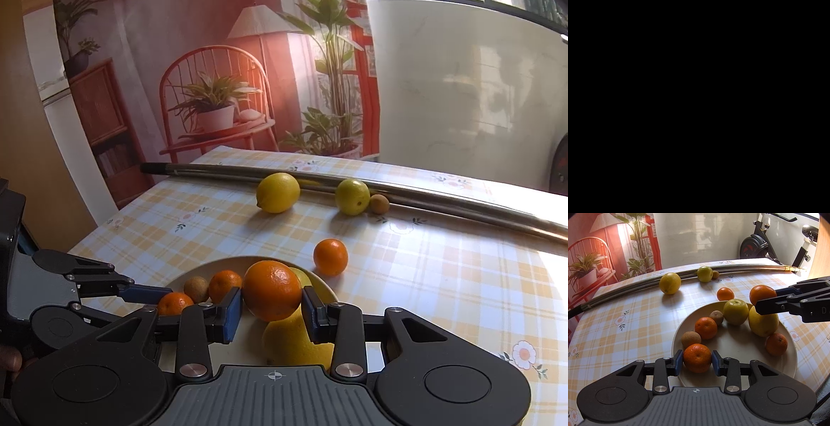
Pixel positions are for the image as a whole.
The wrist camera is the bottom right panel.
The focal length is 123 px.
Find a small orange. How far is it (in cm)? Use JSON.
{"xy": [725, 294], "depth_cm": 25.4}
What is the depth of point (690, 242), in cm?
118.8
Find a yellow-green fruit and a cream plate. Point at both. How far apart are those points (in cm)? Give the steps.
Yellow-green fruit: at (736, 311), depth ≈ 19.5 cm
Cream plate: at (740, 349), depth ≈ 18.7 cm
Gap across the image ≈ 6.2 cm
Depth gap = 19.5 - 18.7 = 0.8 cm
Straight-line distance = √(gap across the image² + depth gap²) = √(6.2² + 0.8²) = 6.3 cm
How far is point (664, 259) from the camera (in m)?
1.222
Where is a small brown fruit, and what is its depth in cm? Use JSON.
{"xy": [716, 274], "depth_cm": 34.5}
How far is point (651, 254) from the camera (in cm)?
93.1
